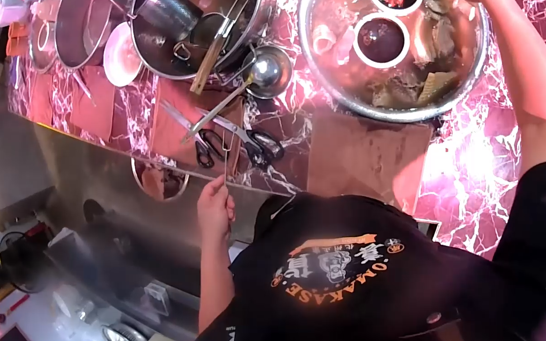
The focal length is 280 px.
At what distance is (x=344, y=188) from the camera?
633mm

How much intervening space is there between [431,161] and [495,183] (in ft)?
0.651

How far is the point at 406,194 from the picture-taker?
59.8 centimetres

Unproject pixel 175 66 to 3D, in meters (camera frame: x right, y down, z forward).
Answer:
(-0.266, -0.262, 0.668)

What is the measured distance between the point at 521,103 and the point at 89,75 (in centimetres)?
111.4

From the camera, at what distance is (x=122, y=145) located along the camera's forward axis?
0.791m

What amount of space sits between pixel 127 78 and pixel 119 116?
0.151 meters

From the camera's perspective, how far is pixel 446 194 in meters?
0.576

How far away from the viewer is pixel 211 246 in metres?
0.504

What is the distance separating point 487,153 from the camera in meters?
0.520

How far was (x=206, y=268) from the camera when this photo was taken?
49.9 centimetres

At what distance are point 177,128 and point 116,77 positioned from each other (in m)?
0.248

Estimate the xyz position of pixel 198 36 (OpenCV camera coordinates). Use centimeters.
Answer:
(-21.1, -34.2, 65.9)

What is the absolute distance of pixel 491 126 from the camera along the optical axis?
0.501 meters

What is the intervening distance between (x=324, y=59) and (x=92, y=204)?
7.125 ft

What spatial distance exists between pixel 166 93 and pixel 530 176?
2.569 feet

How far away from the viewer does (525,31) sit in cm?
22.0

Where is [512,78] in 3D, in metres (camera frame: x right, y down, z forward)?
(0.320, -0.118, 0.257)
